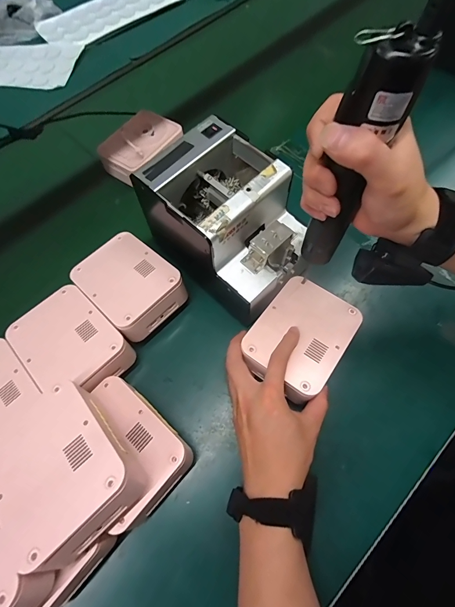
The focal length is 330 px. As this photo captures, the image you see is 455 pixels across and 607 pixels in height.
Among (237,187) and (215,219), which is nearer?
(215,219)

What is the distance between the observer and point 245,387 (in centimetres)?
33.8

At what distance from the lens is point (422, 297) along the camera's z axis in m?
0.429

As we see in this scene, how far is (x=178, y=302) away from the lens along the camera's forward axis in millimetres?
421

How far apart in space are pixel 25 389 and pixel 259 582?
0.288 m

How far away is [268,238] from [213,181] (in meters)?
0.086

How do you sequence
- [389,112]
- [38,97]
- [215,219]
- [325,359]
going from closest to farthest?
1. [389,112]
2. [215,219]
3. [325,359]
4. [38,97]

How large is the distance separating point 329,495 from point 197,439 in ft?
0.506

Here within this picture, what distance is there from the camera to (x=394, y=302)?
1.463 feet

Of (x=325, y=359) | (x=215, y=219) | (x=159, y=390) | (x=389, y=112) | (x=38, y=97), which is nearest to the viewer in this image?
(x=389, y=112)

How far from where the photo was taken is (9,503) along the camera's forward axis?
0.865 feet

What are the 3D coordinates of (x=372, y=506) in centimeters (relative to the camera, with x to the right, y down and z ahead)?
(15.4, 21.6, 35.0)

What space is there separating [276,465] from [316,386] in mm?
88

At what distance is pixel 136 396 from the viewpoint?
1.171ft

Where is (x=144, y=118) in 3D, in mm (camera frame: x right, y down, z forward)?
(-142, -318, 564)

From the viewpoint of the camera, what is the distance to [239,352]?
1.183 ft

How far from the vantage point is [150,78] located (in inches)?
28.52

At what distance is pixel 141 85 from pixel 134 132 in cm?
25.5

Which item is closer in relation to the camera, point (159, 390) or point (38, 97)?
point (159, 390)

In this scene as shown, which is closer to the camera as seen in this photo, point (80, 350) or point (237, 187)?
point (80, 350)

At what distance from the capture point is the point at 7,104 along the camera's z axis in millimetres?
663

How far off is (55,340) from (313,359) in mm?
292

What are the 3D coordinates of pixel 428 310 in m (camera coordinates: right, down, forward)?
(0.262, 0.009, 0.428)
